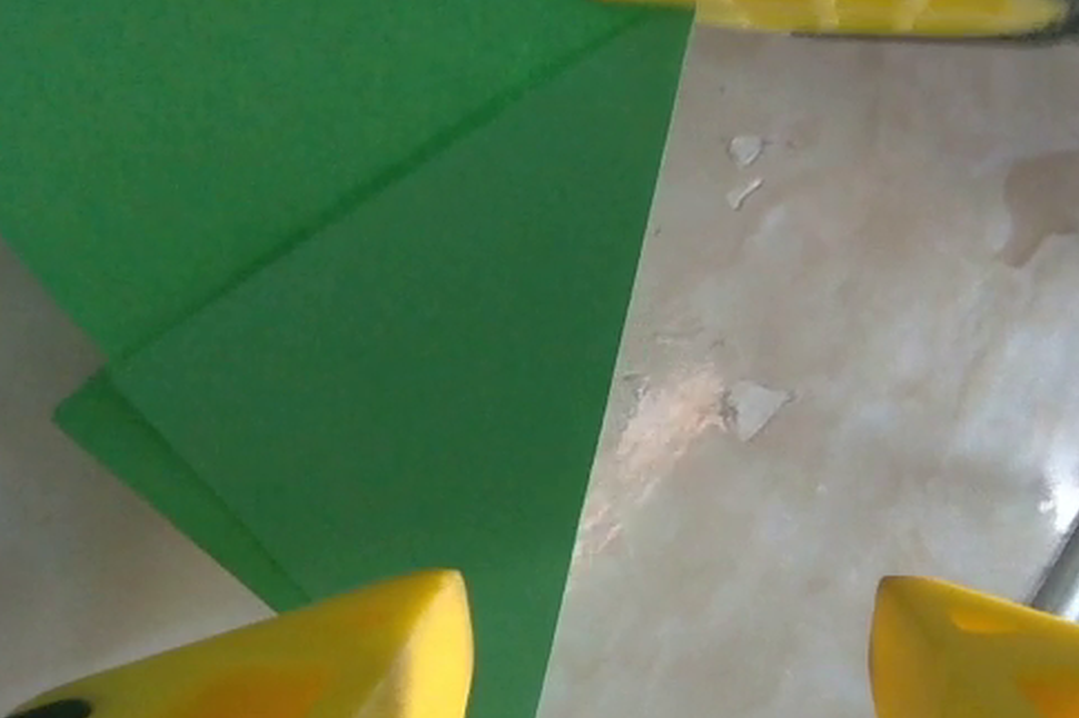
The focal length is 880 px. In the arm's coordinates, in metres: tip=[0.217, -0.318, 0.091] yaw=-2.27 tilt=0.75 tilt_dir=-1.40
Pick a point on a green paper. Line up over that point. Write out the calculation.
Green paper: at (341, 194)
Going straight down, the gripper lands at: (518, 549)
Gap right in the image ≈ -0.028 m
Gap up in the image ≈ 0.051 m
Image right, in the arm's axes = (cos(yaw), sin(yaw)) = (cos(-2.27), sin(-2.27)) = (-0.644, -0.765)
Image up, in the arm's axes = (-sin(yaw), cos(yaw)) = (0.765, -0.644)
Move = gap right × image right + gap up × image up = -0.028 × (-0.644, -0.765) + 0.051 × (0.765, -0.644) = (0.057, -0.011) m
Target = tip + move = (0.217, -0.318) + (0.057, -0.011) = (0.274, -0.329) m
Length of the move = √(0.057² + (-0.011)²) = 0.058 m
Lined up already (within 0.02 m)? 0.058 ≥ 0.02, so no
